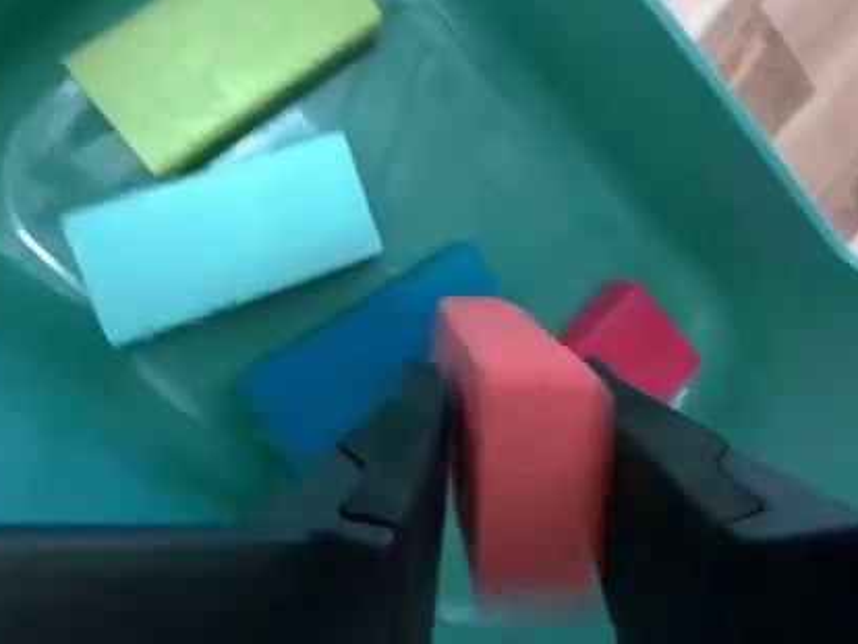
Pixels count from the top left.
tip-to-yellow-green bar near (222, 40) offset (centimetres; positive means right and up and forward)	-5.6, +5.4, +5.2
tip-to-light teal bar near (220, 259) offset (centimetres; positive means right and up and forward)	-5.8, +1.0, +4.0
the small red block near (631, 338) depth along approach from the fingertips (centimetres)	5.7
distance from fingertips to the blue block near (336, 365) (centimetres)	5.2
gripper tip distance to the salmon-red block near (521, 442) (centimetres)	3.2
the small red block near (631, 338) side relative to gripper (left/right)	right
